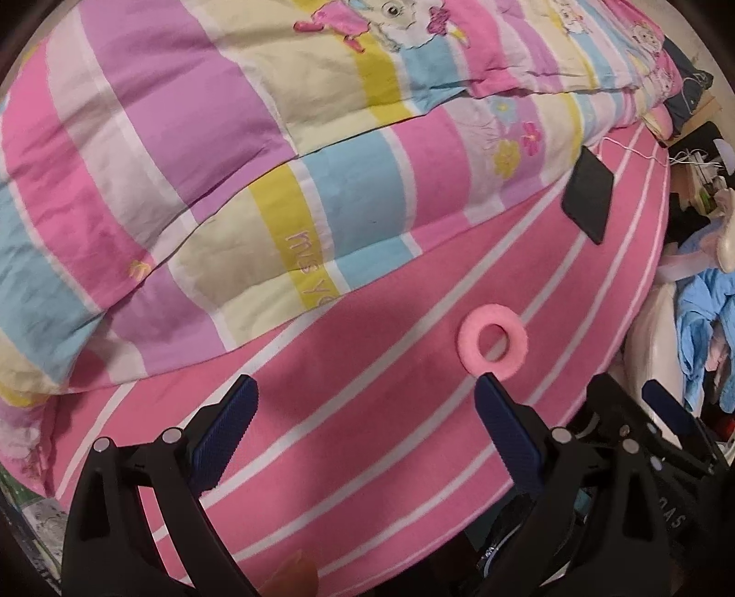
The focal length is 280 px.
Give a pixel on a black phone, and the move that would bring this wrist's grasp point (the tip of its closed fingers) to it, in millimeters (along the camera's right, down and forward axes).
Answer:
(588, 202), offset (289, -157, 135)

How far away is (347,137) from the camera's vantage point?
165mm

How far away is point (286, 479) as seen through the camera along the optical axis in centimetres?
19.5

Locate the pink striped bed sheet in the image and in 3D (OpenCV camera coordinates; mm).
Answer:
[377,404], at (9, 86, 214)

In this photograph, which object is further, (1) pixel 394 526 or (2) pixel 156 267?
(1) pixel 394 526

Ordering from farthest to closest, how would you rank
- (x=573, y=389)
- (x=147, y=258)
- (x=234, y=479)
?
(x=573, y=389) > (x=234, y=479) > (x=147, y=258)

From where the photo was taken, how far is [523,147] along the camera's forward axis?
20.6 cm

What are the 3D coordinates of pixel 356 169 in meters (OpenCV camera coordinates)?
(-0.006, -0.085, 0.174)

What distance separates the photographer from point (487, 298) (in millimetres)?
236

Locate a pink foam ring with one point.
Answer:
(493,346)

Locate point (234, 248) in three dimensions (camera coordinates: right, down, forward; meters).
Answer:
(-0.085, -0.031, 0.166)

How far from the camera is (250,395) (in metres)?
0.11

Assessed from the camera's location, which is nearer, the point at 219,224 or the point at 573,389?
the point at 219,224

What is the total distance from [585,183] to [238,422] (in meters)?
0.44

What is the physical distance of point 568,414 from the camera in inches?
8.96

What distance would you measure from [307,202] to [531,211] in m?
0.23

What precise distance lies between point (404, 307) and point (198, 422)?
18.0 cm

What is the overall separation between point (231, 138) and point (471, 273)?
21.5 cm

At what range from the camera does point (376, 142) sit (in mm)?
173

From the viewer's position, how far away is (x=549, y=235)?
253mm

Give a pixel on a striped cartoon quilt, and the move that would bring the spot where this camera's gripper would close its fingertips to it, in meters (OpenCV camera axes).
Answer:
(230,161), offset (-0.082, -0.117, 0.013)
